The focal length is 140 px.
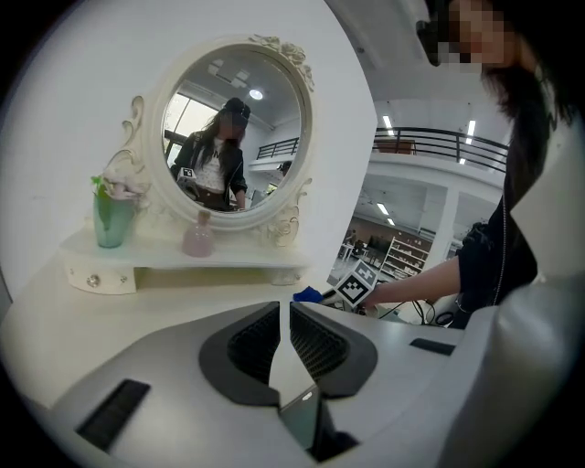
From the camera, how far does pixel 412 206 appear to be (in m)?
3.394

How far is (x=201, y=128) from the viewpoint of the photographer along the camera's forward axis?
0.276 meters

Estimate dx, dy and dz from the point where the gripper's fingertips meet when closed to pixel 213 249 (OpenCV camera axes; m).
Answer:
(-0.221, -0.005, 0.241)

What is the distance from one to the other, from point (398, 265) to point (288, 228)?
6.475 m

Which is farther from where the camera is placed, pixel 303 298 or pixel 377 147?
pixel 377 147

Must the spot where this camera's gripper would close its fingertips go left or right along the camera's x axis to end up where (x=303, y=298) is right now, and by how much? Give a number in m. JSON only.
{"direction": "right", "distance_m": 0.033}

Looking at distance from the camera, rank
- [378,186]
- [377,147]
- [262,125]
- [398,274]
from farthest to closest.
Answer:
[398,274] > [378,186] > [377,147] > [262,125]

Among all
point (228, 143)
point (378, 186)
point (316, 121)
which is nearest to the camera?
point (228, 143)

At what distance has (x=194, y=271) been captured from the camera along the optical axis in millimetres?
363

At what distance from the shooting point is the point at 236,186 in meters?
0.403

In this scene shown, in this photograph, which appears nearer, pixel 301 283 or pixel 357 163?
pixel 301 283

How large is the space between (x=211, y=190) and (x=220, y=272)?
0.259 m

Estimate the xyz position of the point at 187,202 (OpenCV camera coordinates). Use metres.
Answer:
(-0.260, -0.077, 0.299)

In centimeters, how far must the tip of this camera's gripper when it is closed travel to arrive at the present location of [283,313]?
28.6

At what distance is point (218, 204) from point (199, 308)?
28.4 centimetres

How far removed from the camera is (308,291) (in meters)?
0.399

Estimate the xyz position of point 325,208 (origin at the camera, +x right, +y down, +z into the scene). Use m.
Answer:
(0.184, -0.124, 0.699)

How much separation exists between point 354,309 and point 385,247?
630.5cm

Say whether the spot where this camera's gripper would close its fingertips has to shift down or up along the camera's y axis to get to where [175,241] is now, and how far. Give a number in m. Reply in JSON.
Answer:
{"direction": "up", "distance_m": 0.030}

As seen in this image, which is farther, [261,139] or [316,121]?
[316,121]

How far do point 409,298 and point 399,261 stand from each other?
21.108 ft

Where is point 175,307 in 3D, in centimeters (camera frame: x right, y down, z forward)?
(-24.4, 16.0, 22.2)

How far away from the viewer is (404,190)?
2813mm

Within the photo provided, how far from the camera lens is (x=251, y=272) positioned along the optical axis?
1.594 feet

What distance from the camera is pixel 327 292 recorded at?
40.4 cm

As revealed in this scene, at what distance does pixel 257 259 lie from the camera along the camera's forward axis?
40.8cm

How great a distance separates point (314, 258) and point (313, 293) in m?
0.414
